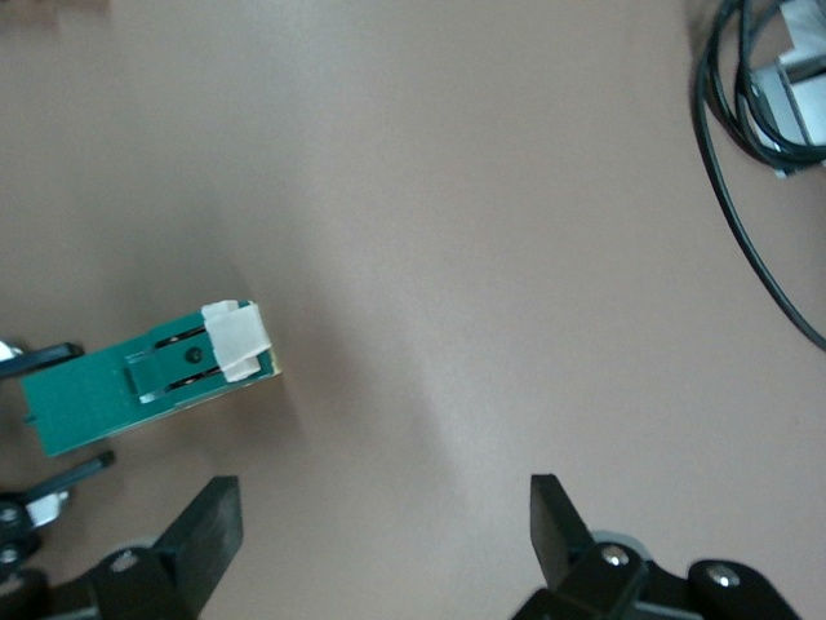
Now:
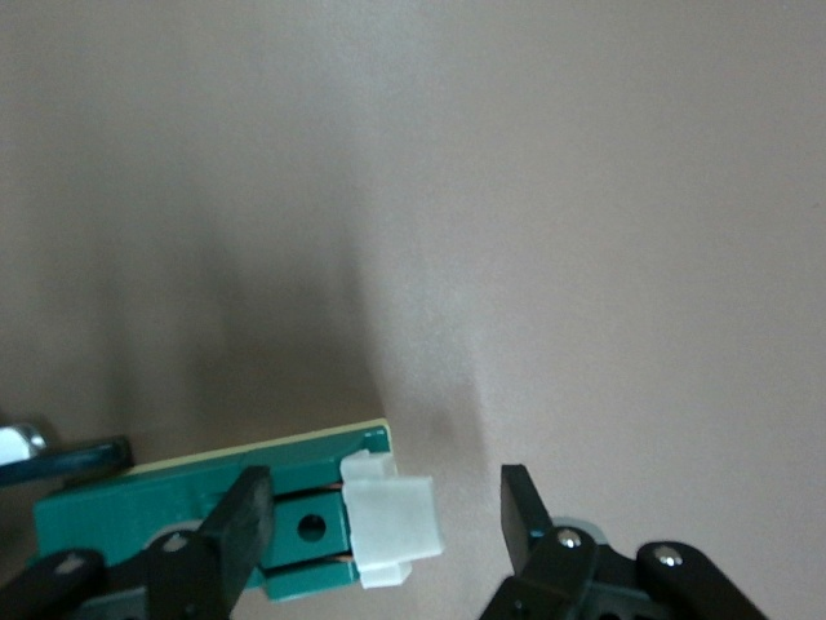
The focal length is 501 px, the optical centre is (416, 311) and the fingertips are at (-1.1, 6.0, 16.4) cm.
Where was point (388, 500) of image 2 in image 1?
[231, 323]
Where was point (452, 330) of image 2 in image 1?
[299, 234]
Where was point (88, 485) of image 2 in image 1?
[52, 364]
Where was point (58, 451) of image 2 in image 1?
[30, 353]
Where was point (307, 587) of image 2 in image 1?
[197, 392]
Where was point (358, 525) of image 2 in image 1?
[217, 343]
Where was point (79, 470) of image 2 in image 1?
[46, 361]
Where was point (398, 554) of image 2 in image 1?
[243, 354]
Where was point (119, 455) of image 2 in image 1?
[71, 349]
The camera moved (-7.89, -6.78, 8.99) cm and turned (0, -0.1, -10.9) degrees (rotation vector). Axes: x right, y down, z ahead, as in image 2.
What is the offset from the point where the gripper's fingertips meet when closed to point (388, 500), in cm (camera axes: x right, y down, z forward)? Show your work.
Match in image 1: (231, 323)
Lens distortion: small
With the camera's turn undone = (231, 323) rotated by (0, 0.1, 10.9) degrees = (233, 288)
Shift in y = 288 - 500 = -212 px
Pixels from centre = 288 - 311 = -23 px
Depth = (focal length · move down - pixels from centre · move ahead) / shift = (501 · (-6.78) - (-23) · 8.99) / (-212) = (-3396.78 - (-206.77)) / (-212) = -3190.01 / (-212) = 15.0 cm
Right of the camera = (x - centre x) · depth / focal length = (388 - 416) · 15.0 / 501 = -0.8 cm
Down from the camera = (y - centre y) · depth / focal length = (500 - 311) · 15.0 / 501 = 5.7 cm
From the fingertips = (right, down, depth) - fingertips = (-0.8, 5.7, 15.0) - (-1.1, 6.0, 16.4) = (0.3, -0.3, -1.4) cm
Between the fingers? yes
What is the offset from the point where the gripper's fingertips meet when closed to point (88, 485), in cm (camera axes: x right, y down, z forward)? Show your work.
Match in image 1: (52, 364)
Lens distortion: small
With the camera's turn undone = (52, 364) rotated by (0, 0.1, 10.9) degrees = (50, 294)
Shift in y = 294 - 485 = -191 px
Pixels from centre = 294 - 311 = -17 px
Depth = (focal length · move down - pixels from centre · move ahead) / shift = (501 · (-6.78) - (-17) · 8.99) / (-191) = (-3396.78 - (-152.83)) / (-191) = -3243.95 / (-191) = 17.0 cm
Right of the camera ≈ -11.3 cm
Down from the camera ≈ 5.9 cm
From the fingertips = (right, down, depth) - fingertips = (-11.3, 5.9, 17.0) - (-1.1, 6.0, 16.4) = (-10.2, -0.1, 0.6) cm
Between the fingers? no
